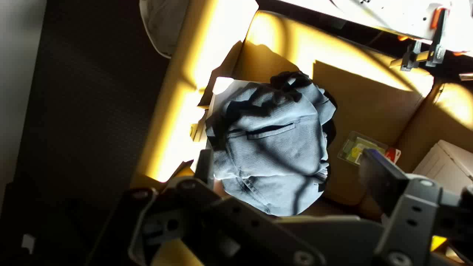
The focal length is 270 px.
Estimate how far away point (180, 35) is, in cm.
64.6
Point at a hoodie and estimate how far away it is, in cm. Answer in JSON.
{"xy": [277, 147], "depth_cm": 65.5}
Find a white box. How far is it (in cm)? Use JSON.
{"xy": [443, 163], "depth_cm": 68.8}
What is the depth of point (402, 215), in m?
0.090
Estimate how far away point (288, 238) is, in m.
0.076
